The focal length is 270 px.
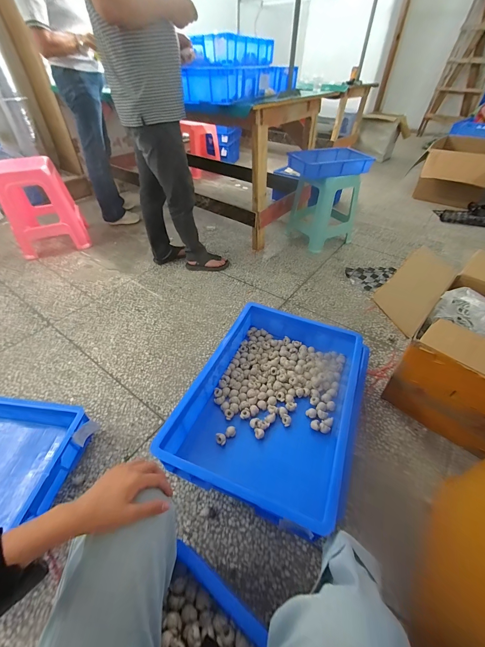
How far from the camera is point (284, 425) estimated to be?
29.46 inches

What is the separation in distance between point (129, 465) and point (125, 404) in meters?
0.596

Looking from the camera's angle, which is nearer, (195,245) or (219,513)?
(219,513)

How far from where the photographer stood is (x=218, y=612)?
1.499 ft

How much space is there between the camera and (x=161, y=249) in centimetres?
147.8

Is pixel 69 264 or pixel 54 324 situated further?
pixel 69 264

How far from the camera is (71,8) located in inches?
46.09

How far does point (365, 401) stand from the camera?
91.9 cm

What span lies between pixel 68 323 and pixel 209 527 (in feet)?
3.355

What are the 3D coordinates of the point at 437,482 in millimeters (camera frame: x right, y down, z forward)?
(528, 430, 720)

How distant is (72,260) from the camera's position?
1.559 m

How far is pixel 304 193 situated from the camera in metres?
1.786

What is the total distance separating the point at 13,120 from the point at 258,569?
280.9 centimetres

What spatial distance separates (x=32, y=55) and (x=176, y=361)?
2346mm

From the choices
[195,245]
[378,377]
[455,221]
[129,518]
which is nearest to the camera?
[129,518]

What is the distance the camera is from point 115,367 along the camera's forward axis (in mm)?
1035

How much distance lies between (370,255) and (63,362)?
1.636 meters

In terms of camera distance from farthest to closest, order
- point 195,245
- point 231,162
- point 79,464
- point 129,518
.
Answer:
1. point 231,162
2. point 195,245
3. point 79,464
4. point 129,518

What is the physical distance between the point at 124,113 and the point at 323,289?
3.713 feet

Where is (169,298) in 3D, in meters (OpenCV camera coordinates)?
(-0.367, -0.127, 1.330)

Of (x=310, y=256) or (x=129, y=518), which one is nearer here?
(x=129, y=518)

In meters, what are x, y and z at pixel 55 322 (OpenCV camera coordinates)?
(-0.856, -0.006, 1.216)

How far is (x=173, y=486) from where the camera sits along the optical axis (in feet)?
2.474
